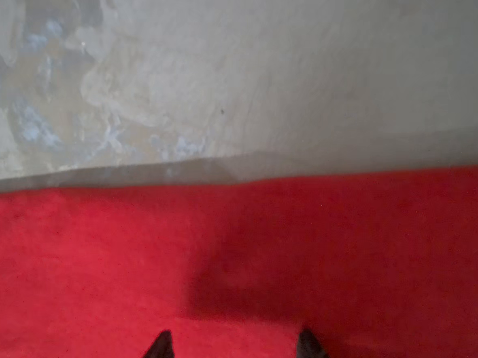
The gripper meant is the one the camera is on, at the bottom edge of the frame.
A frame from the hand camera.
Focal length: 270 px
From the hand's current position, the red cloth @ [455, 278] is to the right.
